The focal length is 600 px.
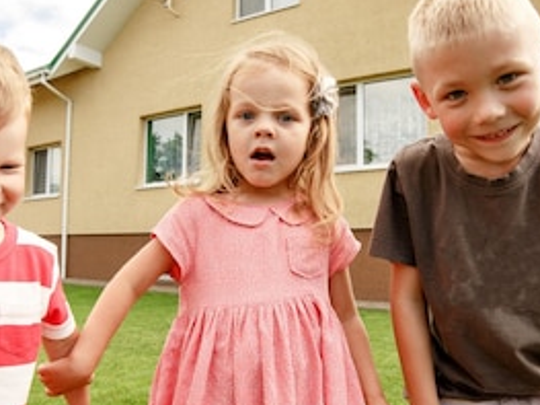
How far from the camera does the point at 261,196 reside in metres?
1.77

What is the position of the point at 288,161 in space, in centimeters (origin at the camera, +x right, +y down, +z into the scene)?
(5, -11, 169)

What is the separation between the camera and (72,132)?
12973mm

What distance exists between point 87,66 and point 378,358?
9.94 meters

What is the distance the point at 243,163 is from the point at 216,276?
32cm

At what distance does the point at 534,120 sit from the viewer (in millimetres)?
1468

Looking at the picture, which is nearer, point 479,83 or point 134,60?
point 479,83

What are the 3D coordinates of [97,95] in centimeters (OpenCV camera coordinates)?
(-372, -228, 1274)

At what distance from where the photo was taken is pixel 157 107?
38.5ft

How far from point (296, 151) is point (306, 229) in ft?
0.72

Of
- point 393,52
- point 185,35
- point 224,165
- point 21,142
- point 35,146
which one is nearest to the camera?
point 21,142

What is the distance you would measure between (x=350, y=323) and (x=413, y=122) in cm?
766

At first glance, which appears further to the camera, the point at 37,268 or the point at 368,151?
the point at 368,151

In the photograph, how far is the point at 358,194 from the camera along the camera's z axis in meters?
9.22

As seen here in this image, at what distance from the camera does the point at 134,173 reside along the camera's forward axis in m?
11.9

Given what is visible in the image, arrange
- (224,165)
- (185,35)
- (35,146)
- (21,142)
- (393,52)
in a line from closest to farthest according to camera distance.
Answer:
1. (21,142)
2. (224,165)
3. (393,52)
4. (185,35)
5. (35,146)

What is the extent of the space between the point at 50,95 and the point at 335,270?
13.4 m

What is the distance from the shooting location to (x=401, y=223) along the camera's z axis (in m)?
1.73

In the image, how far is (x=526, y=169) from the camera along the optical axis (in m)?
1.59

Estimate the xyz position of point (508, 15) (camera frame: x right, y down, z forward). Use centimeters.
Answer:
(52, -41, 143)

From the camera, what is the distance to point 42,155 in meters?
14.0

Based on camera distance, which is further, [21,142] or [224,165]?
[224,165]

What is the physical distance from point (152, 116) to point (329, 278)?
1052 centimetres
